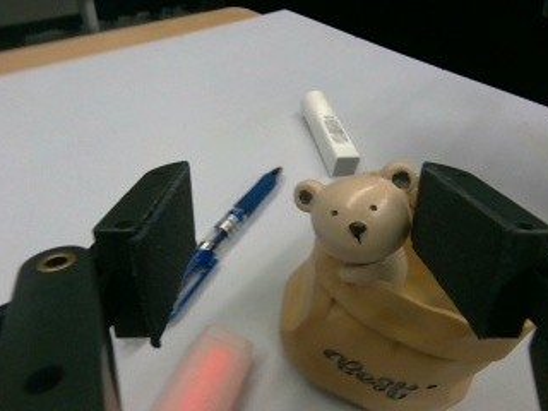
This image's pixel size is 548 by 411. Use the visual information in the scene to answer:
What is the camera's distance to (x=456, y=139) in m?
0.33

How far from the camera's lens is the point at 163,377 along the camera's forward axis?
15.7 cm

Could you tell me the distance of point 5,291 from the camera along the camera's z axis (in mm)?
177

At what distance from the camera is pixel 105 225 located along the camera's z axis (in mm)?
75

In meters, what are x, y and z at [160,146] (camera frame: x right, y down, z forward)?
(-0.085, -0.044, 0.276)

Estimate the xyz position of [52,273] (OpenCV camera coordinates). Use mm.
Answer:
(-41, 13, 69)

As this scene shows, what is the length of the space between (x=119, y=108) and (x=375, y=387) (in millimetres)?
280

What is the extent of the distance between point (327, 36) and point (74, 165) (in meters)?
0.38

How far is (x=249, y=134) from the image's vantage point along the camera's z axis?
302 millimetres

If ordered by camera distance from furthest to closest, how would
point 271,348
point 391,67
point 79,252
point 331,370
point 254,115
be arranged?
point 391,67 → point 254,115 → point 271,348 → point 331,370 → point 79,252

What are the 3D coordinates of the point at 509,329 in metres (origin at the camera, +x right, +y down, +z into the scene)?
(0.048, 0.025, 0.075)

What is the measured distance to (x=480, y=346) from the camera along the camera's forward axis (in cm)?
11.0

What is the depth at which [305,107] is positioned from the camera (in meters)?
0.31

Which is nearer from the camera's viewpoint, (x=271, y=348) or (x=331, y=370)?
(x=331, y=370)

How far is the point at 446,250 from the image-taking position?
8.6 centimetres

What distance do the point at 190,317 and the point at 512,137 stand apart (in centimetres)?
33.7

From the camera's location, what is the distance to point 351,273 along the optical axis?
0.11 m

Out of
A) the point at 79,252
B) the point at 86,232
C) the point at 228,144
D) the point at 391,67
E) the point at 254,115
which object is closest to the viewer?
the point at 79,252

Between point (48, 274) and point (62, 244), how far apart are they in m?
0.15

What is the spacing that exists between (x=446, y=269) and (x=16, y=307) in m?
0.09

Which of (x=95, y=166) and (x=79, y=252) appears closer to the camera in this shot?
(x=79, y=252)

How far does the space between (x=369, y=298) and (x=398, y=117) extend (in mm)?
277

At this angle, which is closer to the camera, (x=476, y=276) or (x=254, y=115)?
(x=476, y=276)
